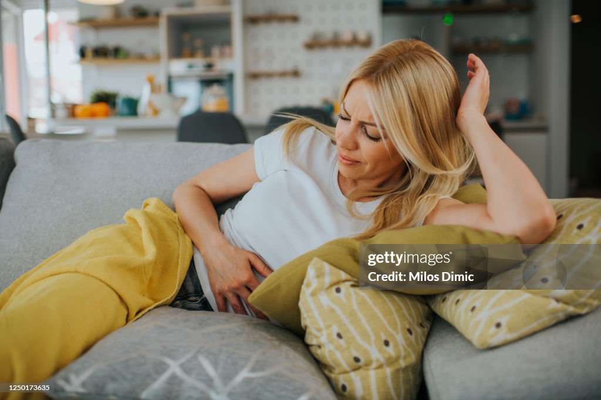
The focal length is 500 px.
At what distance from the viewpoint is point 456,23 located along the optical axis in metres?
5.71

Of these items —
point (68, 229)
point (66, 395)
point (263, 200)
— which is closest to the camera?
point (66, 395)

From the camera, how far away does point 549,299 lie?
80cm

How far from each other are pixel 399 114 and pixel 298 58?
529cm

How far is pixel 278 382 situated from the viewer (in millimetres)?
755

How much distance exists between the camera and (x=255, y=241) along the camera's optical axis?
3.80 ft

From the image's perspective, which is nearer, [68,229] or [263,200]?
[263,200]

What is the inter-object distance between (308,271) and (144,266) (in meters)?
0.39

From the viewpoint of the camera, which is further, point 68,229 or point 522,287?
point 68,229

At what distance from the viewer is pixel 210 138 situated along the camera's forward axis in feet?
9.21

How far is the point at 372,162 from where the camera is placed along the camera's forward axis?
113 centimetres

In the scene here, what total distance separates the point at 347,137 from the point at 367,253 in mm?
318

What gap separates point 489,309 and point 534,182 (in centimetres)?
27

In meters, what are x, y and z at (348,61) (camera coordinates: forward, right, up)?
(6.04, 0.58, 1.66)

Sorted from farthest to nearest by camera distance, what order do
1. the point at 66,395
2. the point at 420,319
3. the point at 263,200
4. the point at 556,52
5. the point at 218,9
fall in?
the point at 218,9 → the point at 556,52 → the point at 263,200 → the point at 420,319 → the point at 66,395

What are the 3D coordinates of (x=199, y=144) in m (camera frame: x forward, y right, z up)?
(1.55, -0.31, 0.17)

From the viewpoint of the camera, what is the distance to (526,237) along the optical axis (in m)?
0.89

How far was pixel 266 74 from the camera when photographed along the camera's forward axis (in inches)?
240

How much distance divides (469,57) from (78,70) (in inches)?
286

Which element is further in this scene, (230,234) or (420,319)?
(230,234)

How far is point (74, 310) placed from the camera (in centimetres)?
85

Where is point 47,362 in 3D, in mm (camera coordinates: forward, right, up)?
(772, -390, -251)

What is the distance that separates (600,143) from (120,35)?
6.81 metres
